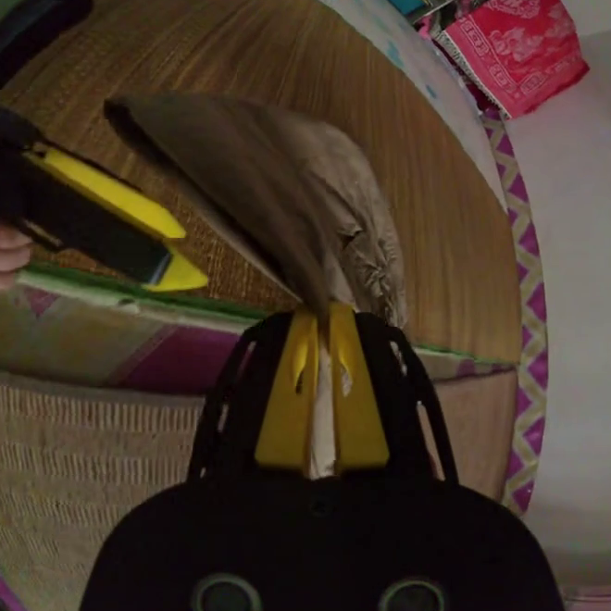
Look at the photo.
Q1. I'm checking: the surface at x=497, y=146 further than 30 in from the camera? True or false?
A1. True.

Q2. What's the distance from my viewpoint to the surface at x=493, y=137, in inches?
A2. Around 58.8 in.

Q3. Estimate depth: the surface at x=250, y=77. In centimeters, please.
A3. Around 36.1 cm.

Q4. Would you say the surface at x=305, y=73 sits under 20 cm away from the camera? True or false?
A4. False.

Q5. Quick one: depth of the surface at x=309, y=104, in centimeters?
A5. Around 43.9 cm.

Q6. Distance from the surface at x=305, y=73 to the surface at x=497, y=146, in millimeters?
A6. Around 1956 mm.

